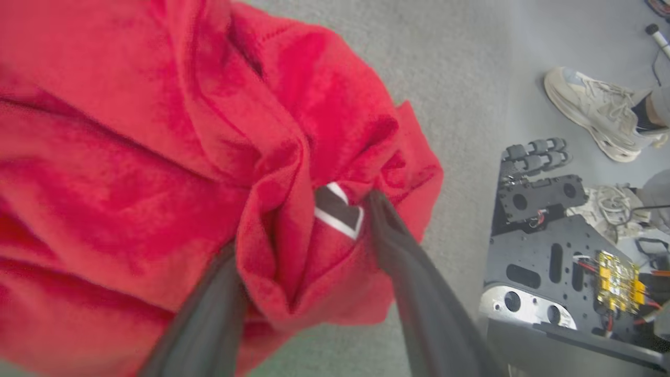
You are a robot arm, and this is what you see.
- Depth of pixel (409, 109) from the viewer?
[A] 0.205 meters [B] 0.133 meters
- B
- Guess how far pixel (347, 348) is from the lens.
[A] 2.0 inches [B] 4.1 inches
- B
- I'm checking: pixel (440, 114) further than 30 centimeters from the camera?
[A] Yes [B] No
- B
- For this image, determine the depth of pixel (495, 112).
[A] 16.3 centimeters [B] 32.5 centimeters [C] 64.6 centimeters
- A
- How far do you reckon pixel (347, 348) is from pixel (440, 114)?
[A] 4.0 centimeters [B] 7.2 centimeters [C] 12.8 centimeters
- C
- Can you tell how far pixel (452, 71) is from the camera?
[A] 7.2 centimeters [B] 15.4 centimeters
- B
